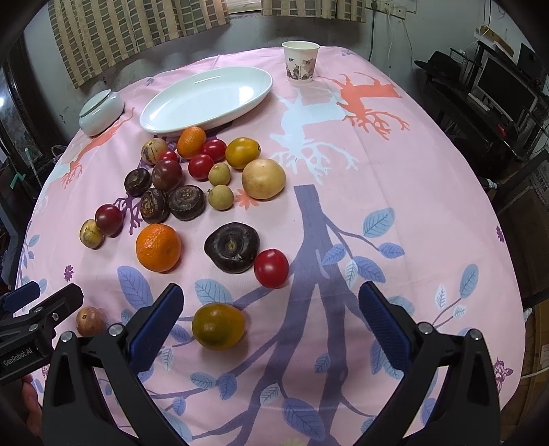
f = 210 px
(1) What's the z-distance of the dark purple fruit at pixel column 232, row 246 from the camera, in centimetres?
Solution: Its depth is about 18.1cm.
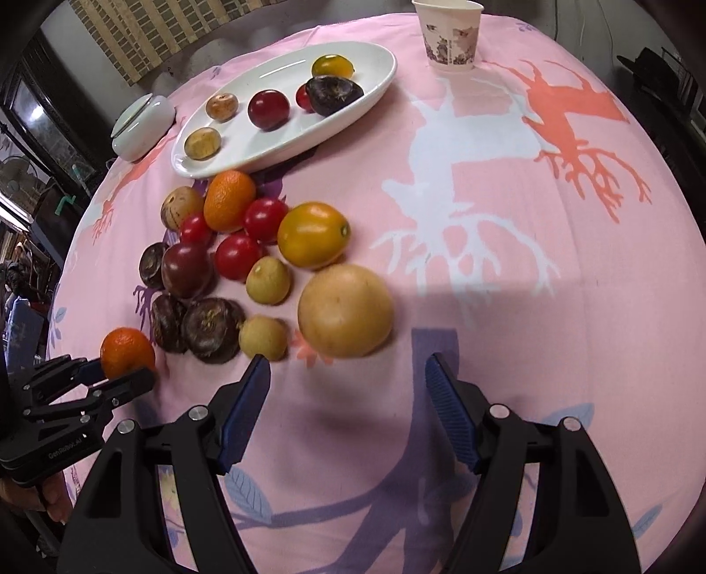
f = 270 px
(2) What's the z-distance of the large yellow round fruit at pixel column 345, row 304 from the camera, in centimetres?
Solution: Its depth is about 11.7cm.
